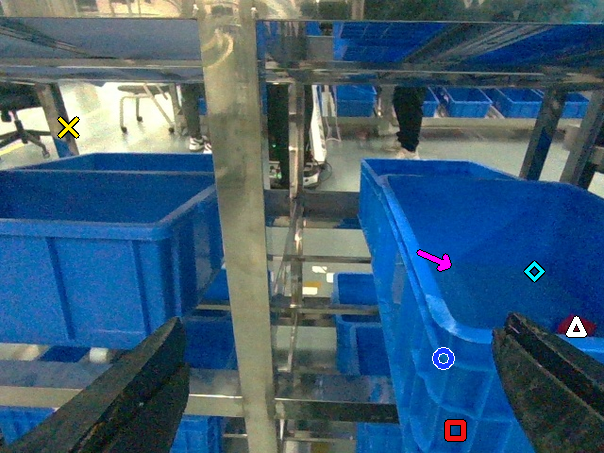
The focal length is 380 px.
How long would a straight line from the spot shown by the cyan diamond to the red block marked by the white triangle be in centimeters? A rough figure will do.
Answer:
Best guess: 17 centimeters.
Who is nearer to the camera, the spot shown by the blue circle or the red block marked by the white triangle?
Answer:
the spot shown by the blue circle
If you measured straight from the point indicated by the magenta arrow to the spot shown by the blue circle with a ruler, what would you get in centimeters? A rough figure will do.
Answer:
Approximately 45 centimeters.
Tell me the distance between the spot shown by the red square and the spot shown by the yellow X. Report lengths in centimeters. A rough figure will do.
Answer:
Close to 119 centimeters.
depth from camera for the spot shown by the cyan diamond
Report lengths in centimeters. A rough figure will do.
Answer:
Approximately 69 centimeters.
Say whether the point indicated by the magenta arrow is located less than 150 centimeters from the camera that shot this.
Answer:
Yes
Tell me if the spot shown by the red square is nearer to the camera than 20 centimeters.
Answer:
No
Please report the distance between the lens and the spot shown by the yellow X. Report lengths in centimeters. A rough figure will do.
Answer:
Looks like 106 centimeters.
